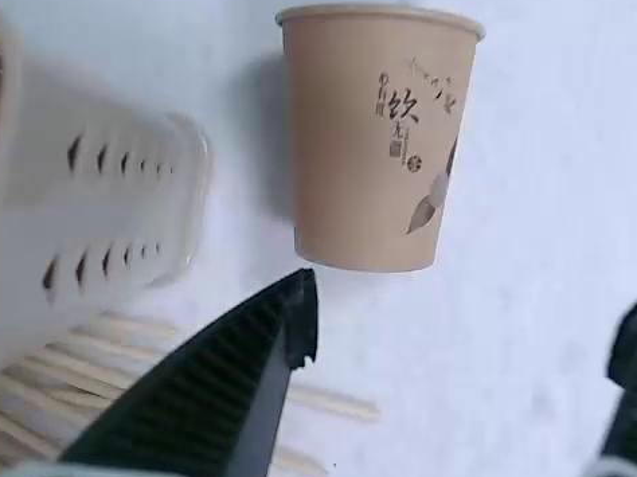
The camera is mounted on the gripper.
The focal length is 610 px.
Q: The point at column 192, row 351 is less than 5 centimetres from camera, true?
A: no
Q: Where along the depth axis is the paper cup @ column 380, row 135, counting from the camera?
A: 0.193 metres
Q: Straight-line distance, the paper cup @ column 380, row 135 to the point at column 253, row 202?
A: 0.080 metres
